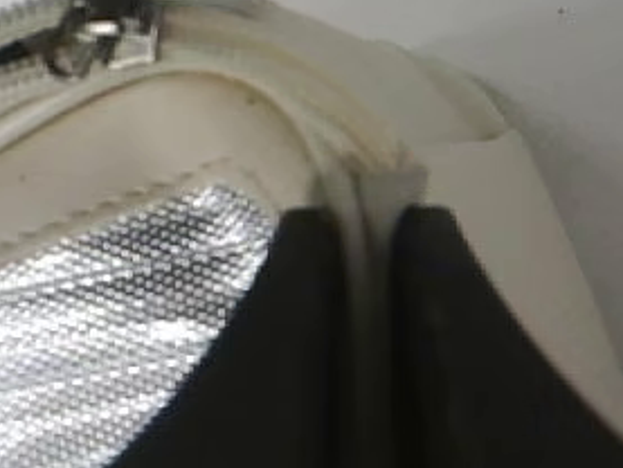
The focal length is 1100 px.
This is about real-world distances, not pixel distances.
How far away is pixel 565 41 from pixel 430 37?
0.095 ft

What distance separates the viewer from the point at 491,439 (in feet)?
0.259

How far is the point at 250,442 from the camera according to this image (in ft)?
0.263

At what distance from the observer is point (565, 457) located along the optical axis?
0.077 meters

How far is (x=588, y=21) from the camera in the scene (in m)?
0.220

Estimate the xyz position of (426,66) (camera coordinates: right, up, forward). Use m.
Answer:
(0.024, 0.035, 0.227)

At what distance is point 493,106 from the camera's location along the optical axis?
0.226 m

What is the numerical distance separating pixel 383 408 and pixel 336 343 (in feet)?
0.036

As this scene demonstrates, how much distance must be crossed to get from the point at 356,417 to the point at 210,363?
0.067 feet

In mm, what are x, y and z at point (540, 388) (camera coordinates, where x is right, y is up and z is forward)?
(17, -12, 85)

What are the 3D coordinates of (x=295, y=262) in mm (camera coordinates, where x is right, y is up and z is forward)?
(-1, -3, 106)

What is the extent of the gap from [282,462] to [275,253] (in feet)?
0.111

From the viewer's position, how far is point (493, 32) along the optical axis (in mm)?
227

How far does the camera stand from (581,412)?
83 mm

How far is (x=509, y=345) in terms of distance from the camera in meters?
0.092

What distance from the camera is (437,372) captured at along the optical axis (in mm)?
89

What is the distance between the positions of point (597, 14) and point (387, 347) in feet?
0.436
